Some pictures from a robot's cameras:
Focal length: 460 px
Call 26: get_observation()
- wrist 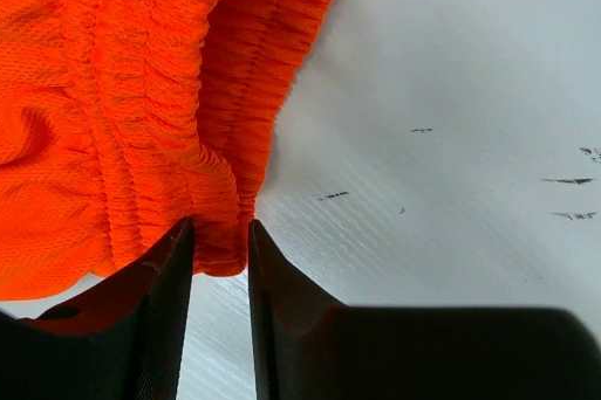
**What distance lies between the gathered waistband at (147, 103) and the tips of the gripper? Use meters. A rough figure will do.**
Roughly 0.05 m.

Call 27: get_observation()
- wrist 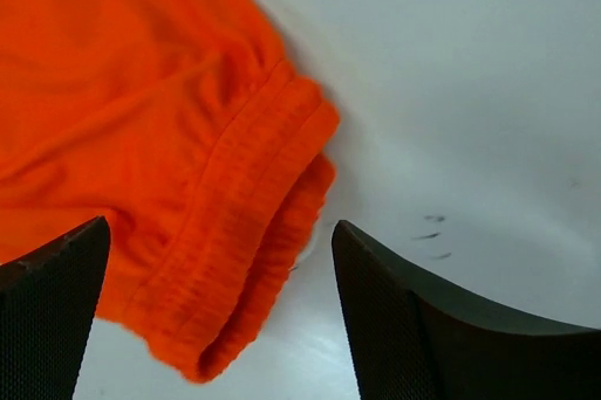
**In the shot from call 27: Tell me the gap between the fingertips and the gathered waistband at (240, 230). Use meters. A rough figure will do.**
Roughly 0.09 m.

